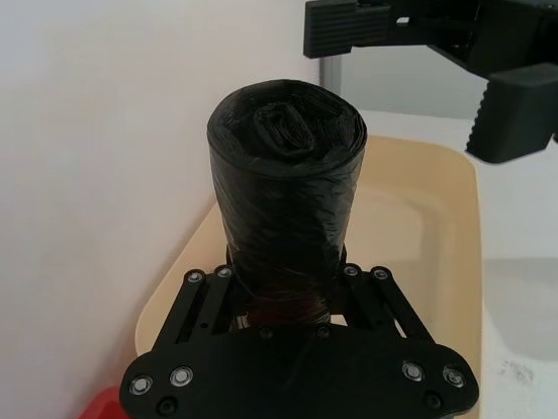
pixel 452,316 camera distance: 36 centimetres.
true distance pixel 408,358 to pixel 216,167: 7 centimetres.
depth of pixel 216,167: 11 centimetres.
